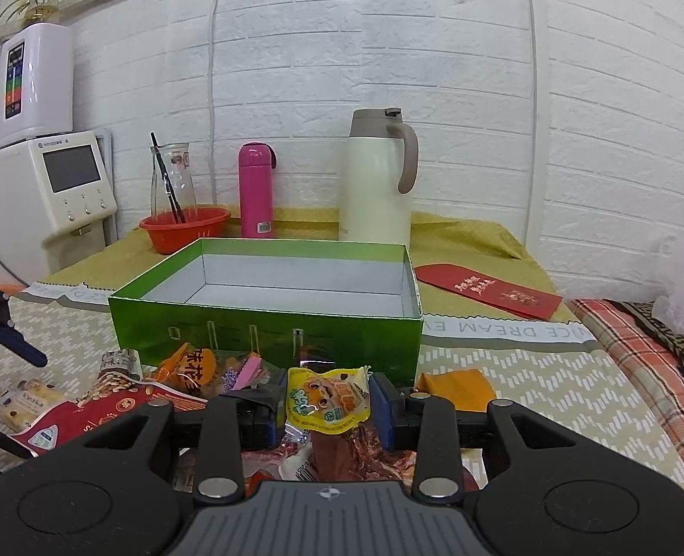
Query: what depth is the surface at (561,230) at
Give it in inches. Answer in a sentence.
Result: The z-distance from the camera to the surface at (561,230) is 27.6 inches.
Query: Can you tell me which is farther away, the surface at (583,309) or the surface at (480,311)? Answer in a sentence.
Result: Between the surface at (583,309) and the surface at (480,311), the more distant from the lens is the surface at (583,309).
Query: Judging by depth only, is the surface at (145,167) nearer to the viewer than the surface at (317,308)?
Result: nope
Query: Need to know if the surface at (127,205) is further from the camera than the surface at (51,196).
Result: yep
